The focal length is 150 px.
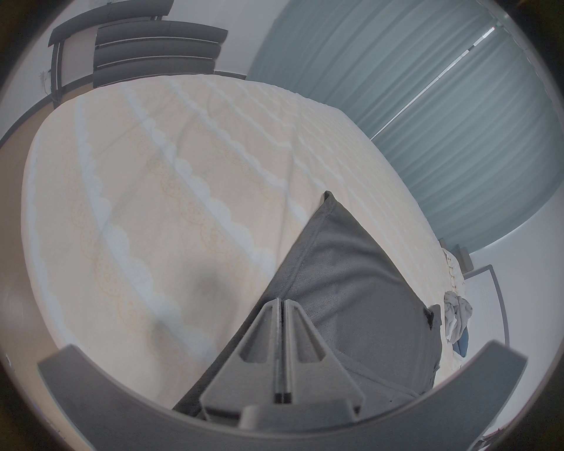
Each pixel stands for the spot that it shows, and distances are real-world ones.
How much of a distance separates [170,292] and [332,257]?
0.15m

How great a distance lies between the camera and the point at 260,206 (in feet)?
0.48

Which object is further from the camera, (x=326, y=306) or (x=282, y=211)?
(x=282, y=211)

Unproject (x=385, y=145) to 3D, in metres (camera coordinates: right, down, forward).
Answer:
(0.936, -0.727, 1.102)

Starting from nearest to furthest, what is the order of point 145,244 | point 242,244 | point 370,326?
point 145,244 < point 242,244 < point 370,326

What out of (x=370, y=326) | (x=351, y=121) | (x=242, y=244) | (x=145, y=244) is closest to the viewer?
(x=145, y=244)

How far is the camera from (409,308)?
208 millimetres

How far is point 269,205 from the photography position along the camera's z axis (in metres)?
0.15

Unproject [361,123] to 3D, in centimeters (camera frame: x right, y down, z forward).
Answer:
(73.6, -93.3, 112.5)

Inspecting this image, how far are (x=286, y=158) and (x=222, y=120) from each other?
0.11 metres

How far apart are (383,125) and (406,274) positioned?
54.83 inches

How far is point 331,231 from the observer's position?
17.0 centimetres

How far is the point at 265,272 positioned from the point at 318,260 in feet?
0.18

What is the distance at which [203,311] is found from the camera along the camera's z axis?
0.282 feet

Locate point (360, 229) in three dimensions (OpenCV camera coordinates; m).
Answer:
(0.112, 0.005, 0.200)

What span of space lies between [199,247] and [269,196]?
0.09 metres

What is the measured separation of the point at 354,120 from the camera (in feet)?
3.75

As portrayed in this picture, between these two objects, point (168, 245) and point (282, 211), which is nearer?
point (168, 245)

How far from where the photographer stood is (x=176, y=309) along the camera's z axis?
0.08 metres

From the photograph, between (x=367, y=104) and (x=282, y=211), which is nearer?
(x=282, y=211)

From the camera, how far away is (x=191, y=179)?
0.396 ft

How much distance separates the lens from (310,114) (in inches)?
16.02

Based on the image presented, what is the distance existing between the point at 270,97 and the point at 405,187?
108.6 cm
